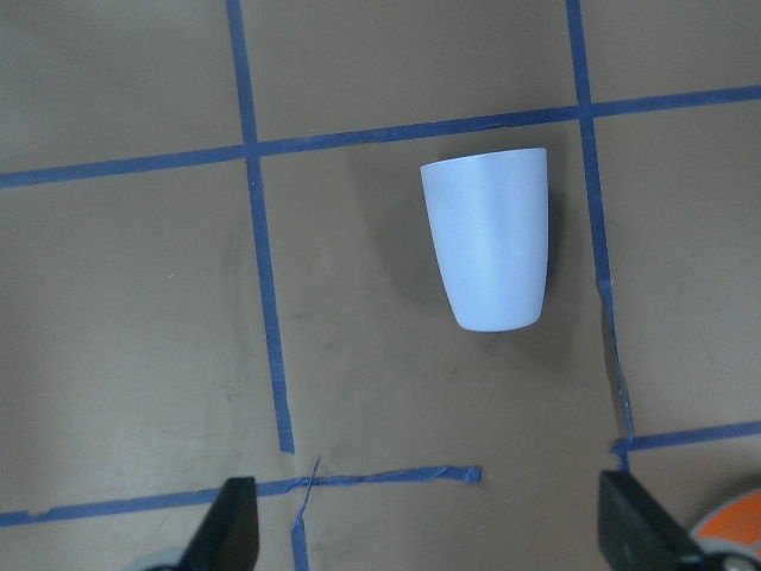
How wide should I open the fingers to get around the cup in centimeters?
approx. 6.9 centimetres
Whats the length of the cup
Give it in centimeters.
approx. 10.6 centimetres
